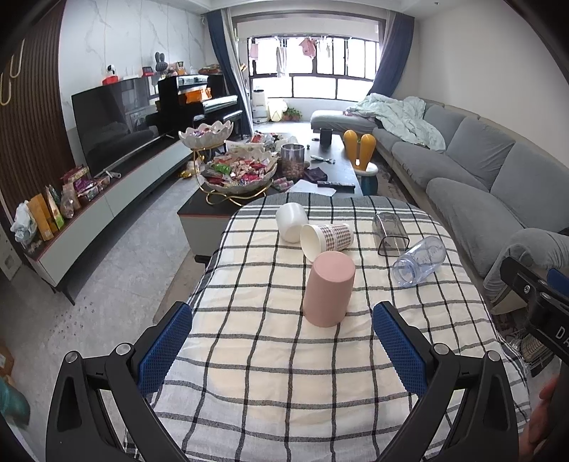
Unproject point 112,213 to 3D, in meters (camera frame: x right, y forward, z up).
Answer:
(-1.178, 1.178, 0.194)

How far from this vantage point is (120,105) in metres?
1.245

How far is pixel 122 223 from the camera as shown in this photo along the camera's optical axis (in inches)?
56.14

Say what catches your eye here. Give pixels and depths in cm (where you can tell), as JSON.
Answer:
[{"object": "grey sofa", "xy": [473, 167]}, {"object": "clear bottle", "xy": [419, 261]}, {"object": "patterned paper cup", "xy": [325, 239], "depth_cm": 39.7}, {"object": "checked cloth", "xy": [270, 373], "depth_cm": 26.8}, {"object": "white cup", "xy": [291, 221], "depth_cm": 44.3}, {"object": "pink cup", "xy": [329, 289], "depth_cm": 27.3}]

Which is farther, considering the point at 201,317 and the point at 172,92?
the point at 172,92

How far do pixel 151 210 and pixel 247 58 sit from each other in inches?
145.20

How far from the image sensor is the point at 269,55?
3.227 m

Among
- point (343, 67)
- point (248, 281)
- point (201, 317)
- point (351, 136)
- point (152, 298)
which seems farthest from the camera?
point (343, 67)

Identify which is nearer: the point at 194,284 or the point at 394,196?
the point at 194,284

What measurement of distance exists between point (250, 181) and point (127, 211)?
4.007 ft

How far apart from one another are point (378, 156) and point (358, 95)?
2768 mm

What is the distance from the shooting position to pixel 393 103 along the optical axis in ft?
6.716

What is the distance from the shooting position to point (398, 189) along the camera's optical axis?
5.664 ft

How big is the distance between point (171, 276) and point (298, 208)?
2.925 feet

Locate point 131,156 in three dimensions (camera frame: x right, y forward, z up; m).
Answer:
(-1.391, 1.562, 0.789)

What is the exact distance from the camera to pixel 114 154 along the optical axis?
1.346 metres

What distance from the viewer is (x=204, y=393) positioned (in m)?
0.225

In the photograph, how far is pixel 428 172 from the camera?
1106mm
